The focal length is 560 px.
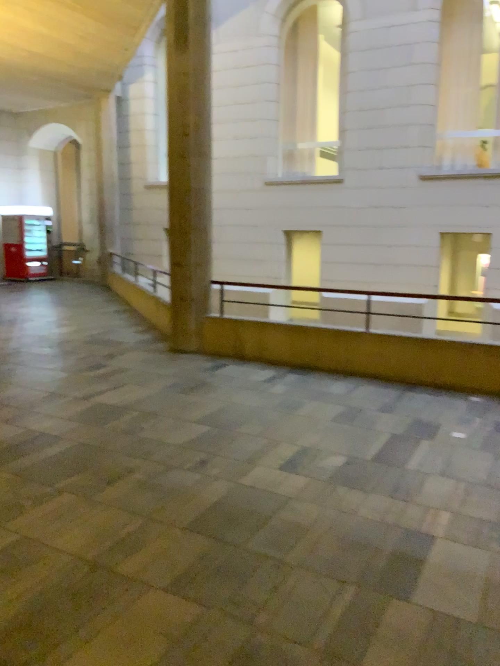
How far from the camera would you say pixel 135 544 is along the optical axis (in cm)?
274

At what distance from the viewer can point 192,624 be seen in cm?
219

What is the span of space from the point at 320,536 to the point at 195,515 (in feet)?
2.23

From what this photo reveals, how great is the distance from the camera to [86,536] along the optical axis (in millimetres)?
2803

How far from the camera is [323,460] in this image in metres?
3.78

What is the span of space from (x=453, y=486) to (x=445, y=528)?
53cm

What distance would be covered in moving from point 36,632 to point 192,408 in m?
2.71

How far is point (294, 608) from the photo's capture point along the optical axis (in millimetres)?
2295

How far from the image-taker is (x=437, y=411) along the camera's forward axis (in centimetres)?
488

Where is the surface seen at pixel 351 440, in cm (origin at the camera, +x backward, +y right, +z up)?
(-416, 77, -85)

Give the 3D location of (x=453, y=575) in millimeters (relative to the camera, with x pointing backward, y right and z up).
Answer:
(-2531, 928, -1133)

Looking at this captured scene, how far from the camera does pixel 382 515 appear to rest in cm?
307

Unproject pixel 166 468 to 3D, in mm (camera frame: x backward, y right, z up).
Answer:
(-3602, -532, -923)

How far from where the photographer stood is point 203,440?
411 cm

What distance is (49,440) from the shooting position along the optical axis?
402cm

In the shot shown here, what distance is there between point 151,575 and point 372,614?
972 millimetres
